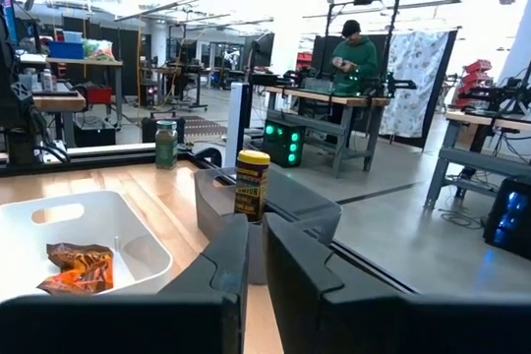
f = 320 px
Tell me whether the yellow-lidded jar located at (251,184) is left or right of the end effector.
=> right
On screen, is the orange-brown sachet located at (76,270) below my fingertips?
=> yes
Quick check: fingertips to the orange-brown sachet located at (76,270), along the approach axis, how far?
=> 19.3 cm
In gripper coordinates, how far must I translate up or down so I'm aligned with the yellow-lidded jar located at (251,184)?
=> down by 13.7 cm
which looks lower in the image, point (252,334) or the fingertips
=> point (252,334)
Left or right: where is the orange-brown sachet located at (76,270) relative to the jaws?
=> left
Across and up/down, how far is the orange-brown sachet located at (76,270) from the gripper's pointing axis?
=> left by 16.8 cm; down by 16.3 cm
